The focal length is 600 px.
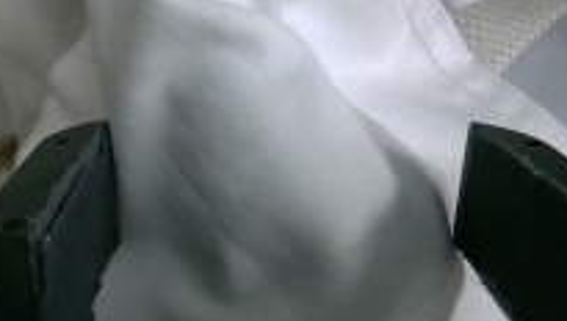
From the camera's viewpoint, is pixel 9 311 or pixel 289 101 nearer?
pixel 9 311

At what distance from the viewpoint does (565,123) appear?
11.07 inches

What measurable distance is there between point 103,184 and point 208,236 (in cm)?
1.7

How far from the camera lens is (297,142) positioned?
89 mm

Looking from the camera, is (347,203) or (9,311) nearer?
(9,311)

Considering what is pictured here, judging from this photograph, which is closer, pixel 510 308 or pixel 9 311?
pixel 9 311

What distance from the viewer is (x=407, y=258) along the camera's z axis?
97 millimetres

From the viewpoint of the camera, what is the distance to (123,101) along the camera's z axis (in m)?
0.087

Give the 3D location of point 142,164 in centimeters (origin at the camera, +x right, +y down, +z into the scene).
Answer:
(-2.1, 0.1, 8.9)

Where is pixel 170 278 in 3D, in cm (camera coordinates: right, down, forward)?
(-1.7, 1.8, 9.0)

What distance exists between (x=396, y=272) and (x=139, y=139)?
4.4 cm

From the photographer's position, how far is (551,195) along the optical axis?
80mm

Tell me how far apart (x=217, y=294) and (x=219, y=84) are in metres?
0.031

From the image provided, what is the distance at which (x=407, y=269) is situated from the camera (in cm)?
9.7

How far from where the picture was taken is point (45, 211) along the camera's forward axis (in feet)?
0.226

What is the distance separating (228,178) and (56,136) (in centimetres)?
2.6

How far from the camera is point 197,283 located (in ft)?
0.293

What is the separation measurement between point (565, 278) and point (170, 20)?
0.202 feet

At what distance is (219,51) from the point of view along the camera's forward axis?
0.276 ft

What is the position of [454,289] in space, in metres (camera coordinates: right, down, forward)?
(0.028, 0.021, 0.103)
